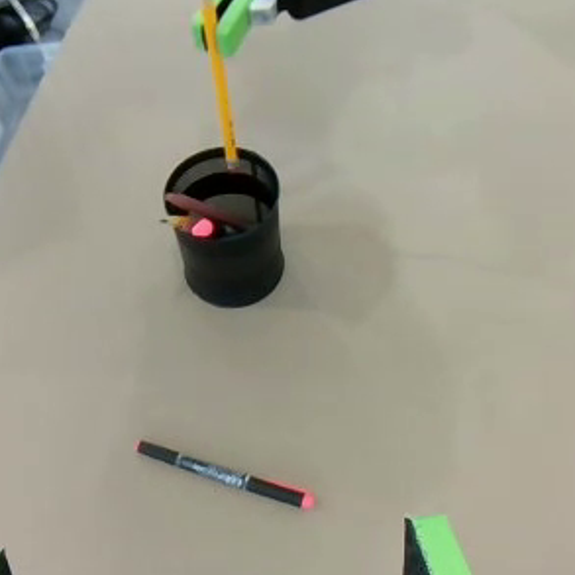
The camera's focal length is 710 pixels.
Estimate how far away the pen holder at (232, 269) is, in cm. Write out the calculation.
True span ≈ 12.4 cm
Edges: (212, 149), (249, 303)
Span in the image = √((249 - 212)² + (303 - 149)²) = 158 px
Distance from the camera = focal length · true span / span in the image = 710 · 12.4 / 158 = 55.7 cm
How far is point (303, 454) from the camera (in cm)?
51.5
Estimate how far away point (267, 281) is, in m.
0.558
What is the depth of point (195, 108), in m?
0.665
